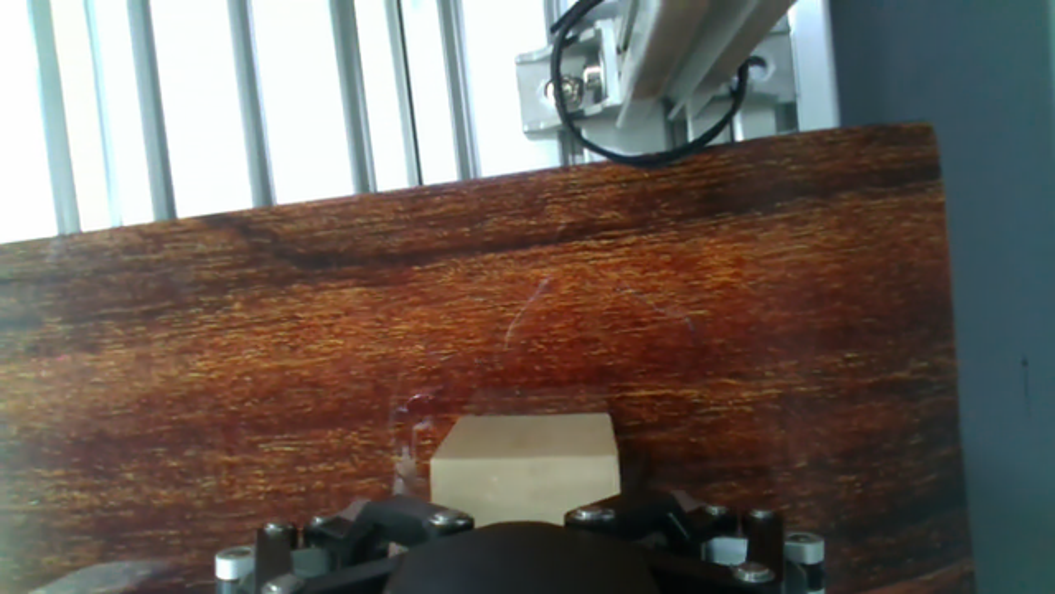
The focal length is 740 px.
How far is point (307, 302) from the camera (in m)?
0.291
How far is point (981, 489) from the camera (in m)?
0.289
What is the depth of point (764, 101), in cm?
27.9
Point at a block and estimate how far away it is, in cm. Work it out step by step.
Location: (521, 467)
Opposite edges: (430, 471), (617, 468)
Span in pixels = sqrt((617 - 430)^2 + (471 - 468)^2) = 187 px
Actual span ≈ 5.7 cm
Depth = focal length * actual span / span in pixels = 740 * 5.7 / 187 = 22.6 cm
